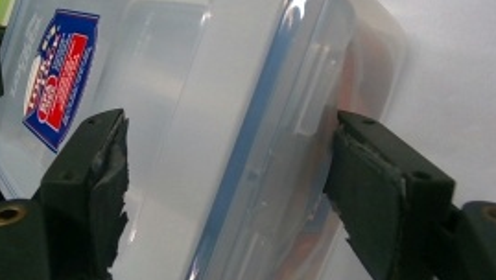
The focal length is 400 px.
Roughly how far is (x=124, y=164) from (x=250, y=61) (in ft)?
0.118

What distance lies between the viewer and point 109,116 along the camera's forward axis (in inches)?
3.57

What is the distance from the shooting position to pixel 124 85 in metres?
0.115

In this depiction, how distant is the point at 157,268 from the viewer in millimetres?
97

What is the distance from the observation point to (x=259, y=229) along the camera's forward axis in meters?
0.094

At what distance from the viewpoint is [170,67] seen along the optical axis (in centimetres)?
10.4

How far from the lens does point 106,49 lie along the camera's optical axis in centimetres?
12.5

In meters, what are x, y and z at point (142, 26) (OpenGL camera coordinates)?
(-0.031, 0.034, -0.114)

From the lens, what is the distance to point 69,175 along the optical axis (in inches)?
2.69

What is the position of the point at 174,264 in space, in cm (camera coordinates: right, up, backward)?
(-1.8, -2.9, -9.4)

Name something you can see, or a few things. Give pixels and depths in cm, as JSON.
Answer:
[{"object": "lid", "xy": [172, 63], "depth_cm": 10.4}]

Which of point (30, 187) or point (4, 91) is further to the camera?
point (4, 91)

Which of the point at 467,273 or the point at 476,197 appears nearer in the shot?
the point at 467,273

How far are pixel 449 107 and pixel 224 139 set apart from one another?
0.077 metres

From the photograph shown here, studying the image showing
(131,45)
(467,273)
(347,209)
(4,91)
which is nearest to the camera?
(467,273)

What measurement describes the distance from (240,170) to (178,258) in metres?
0.027

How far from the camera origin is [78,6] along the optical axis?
5.66 inches

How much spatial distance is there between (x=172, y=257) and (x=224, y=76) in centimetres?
4.4
